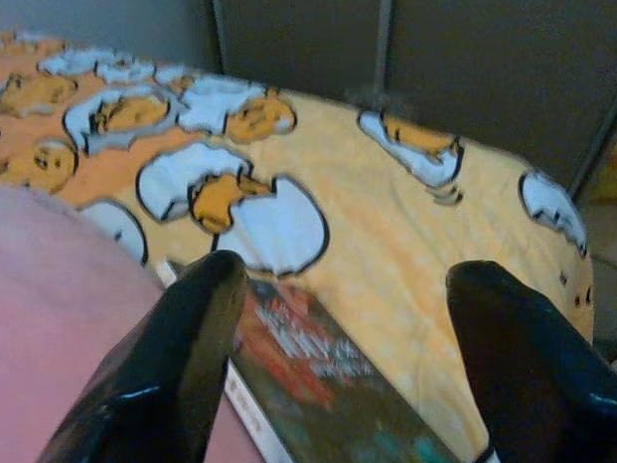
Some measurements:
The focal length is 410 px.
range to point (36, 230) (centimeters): 22.5
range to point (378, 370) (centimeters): 28.0
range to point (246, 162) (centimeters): 46.3
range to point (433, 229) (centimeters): 38.5
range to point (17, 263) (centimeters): 19.1
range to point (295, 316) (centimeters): 28.1
